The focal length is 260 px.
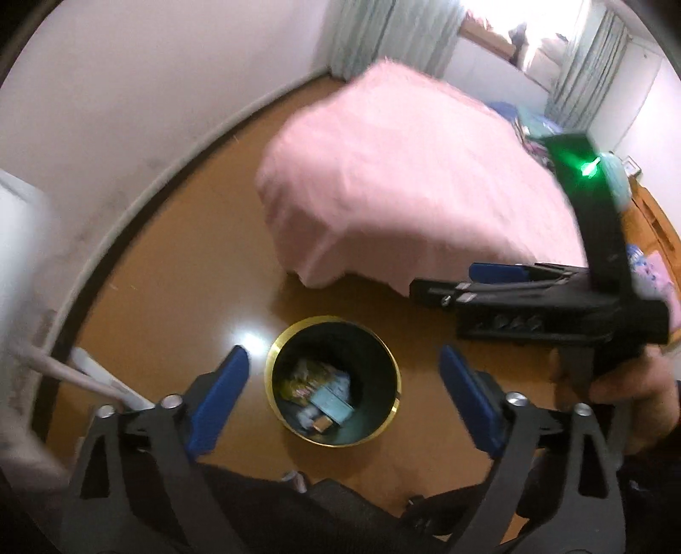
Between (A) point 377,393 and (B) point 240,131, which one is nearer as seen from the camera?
(A) point 377,393

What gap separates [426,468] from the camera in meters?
0.56

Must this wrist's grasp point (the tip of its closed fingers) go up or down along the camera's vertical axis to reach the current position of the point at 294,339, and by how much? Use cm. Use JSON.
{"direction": "down", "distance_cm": 8.8}

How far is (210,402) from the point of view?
2.75 inches

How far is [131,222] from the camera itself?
66.3 cm

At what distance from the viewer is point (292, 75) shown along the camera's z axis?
1400 millimetres

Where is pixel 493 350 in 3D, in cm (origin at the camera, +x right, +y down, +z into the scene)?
(54.1, 26.0, 80.2)

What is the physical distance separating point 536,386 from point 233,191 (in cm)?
142.6

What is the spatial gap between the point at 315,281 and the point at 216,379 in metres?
0.52

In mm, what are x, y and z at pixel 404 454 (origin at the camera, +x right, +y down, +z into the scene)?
(170, 482, 578)

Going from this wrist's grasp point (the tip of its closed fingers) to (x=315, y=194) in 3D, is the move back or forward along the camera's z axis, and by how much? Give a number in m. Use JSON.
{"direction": "forward", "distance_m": 0.336}

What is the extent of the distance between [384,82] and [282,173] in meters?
0.91

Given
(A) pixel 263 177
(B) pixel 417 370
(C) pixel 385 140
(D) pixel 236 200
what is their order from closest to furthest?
(A) pixel 263 177
(C) pixel 385 140
(B) pixel 417 370
(D) pixel 236 200

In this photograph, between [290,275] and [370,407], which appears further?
[290,275]

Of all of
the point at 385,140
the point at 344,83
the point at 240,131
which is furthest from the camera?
the point at 344,83

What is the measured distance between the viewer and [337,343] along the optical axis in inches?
22.19

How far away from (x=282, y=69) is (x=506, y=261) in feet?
5.43

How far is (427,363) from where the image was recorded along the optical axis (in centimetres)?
74.0

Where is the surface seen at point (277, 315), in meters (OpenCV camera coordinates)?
(-0.180, 0.105, 0.709)

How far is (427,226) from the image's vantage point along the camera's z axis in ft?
1.49

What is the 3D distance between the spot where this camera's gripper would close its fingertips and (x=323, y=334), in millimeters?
414

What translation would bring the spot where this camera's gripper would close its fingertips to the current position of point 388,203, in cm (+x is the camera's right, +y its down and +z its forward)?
(8.4, -17.0, 32.6)

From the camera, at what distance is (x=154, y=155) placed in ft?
2.21

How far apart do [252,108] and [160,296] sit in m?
1.15

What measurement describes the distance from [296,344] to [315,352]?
0.07m

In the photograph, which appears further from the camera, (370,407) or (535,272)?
(370,407)

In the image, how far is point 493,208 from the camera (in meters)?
0.54
